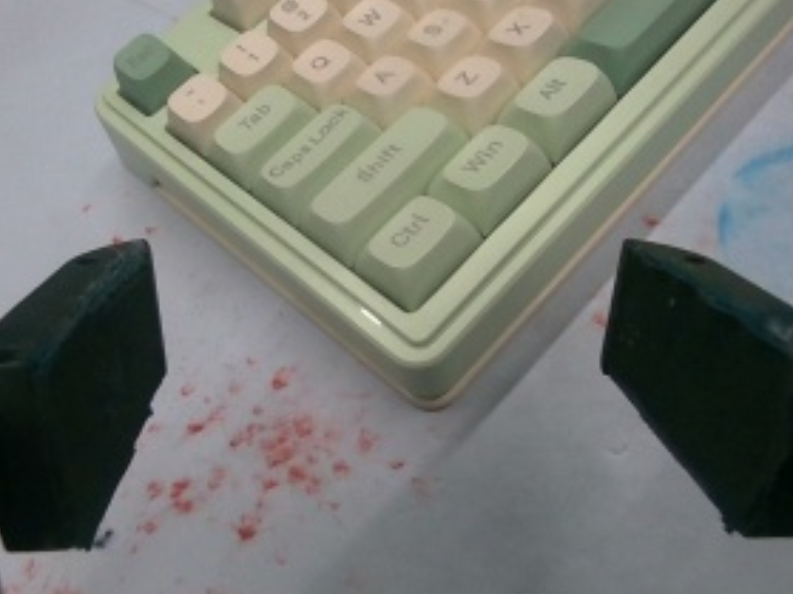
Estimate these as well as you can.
**Cropping slivers off the image's lower edge, which object is lost sooner, the long green spacebar or the Ctrl key seen at (424, 240)?**
the Ctrl key

**In the camera image, the Ctrl key seen at (424, 240) is absent from which side of the long green spacebar: right or left?**
right

**Is pulling the long green spacebar to the right in the photo a way to move it away from the Ctrl key seen at (424, 240)?**
yes

**Reading the picture as a north-up map, is the Ctrl key seen at (424, 240) further south than the long green spacebar?**
yes

